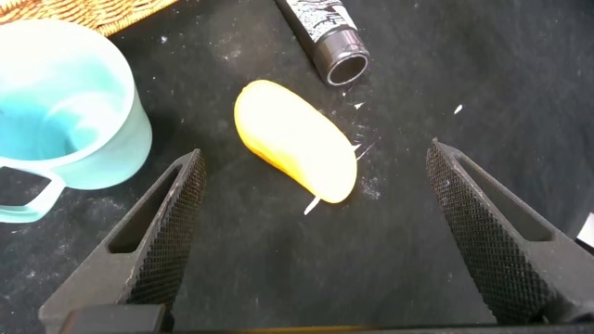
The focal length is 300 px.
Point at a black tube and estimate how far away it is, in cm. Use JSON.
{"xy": [324, 33], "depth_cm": 27.2}
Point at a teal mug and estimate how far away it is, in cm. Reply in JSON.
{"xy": [64, 102], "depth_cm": 21.0}
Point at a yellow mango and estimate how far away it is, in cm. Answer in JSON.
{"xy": [292, 139], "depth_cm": 22.9}
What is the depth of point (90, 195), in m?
0.22
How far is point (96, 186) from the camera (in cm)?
19.9
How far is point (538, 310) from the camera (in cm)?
6.6
